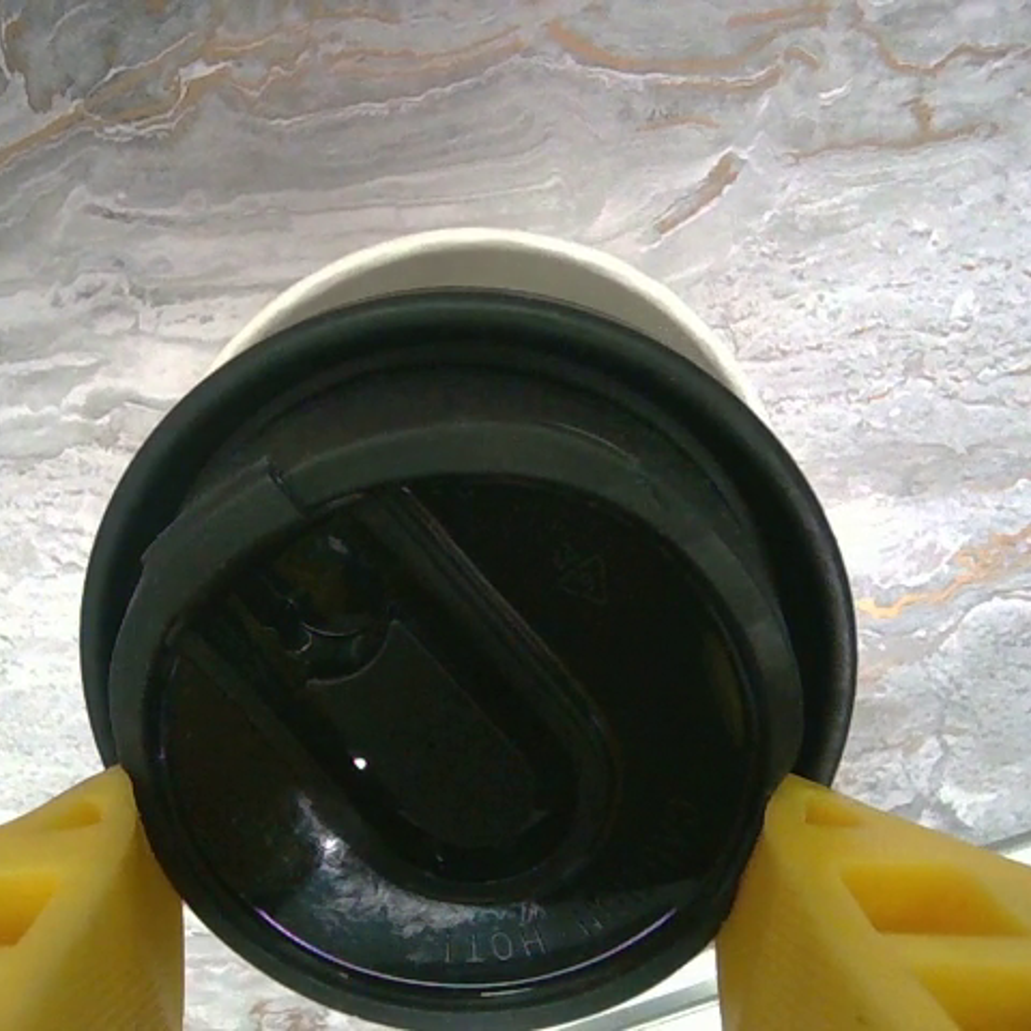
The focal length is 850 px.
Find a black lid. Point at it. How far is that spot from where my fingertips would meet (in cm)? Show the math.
Where the fingertips would meet: pixel (443, 833), depth: about 9.3 cm
Black lid: pixel (460, 677), depth: about 8.3 cm
Ahead = object depth - fingertip depth = 8.3 - 9.3 = -1.0 cm
Right of the fingertips: about 0.2 cm
Down from the fingertips: about -1.9 cm
Distance = sqrt(ahead^2 + right^2 + down^2) = sqrt((-1.0)^2 + 0.2^2 + (-1.9)^2) = 2.2 cm
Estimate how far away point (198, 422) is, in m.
0.088
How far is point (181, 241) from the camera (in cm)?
19.2
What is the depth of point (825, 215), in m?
0.195
